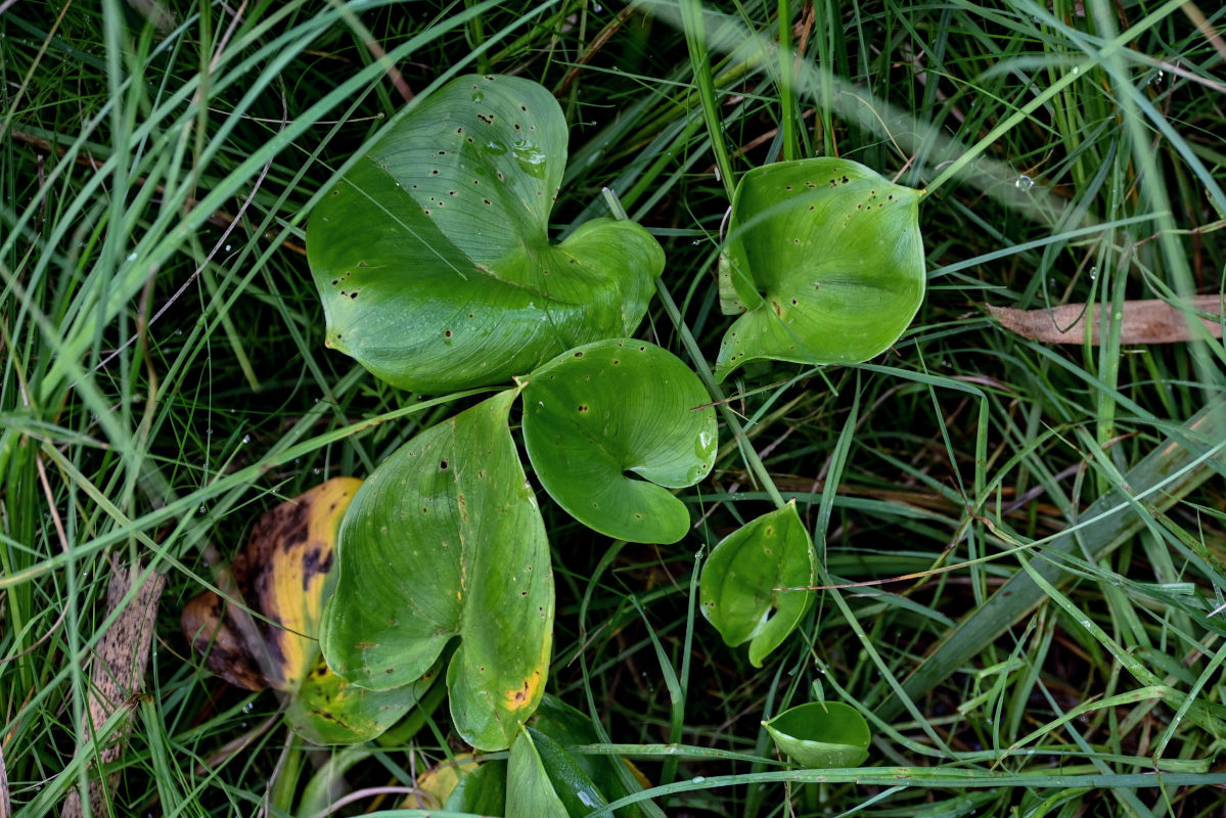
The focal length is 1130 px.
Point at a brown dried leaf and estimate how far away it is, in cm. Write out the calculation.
Pixel: (273, 595)
Endpoints: (227, 681), (337, 478)
Span in the image = √((337 − 227)² + (681 − 478)²) = 231 px
True span ≈ 6.8 cm
Distance = focal length × true span ÷ span in the image = 1130 × 6.8 ÷ 231 = 33.3 cm
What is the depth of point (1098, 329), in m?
0.340
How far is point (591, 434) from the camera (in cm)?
30.1
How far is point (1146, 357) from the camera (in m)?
0.339
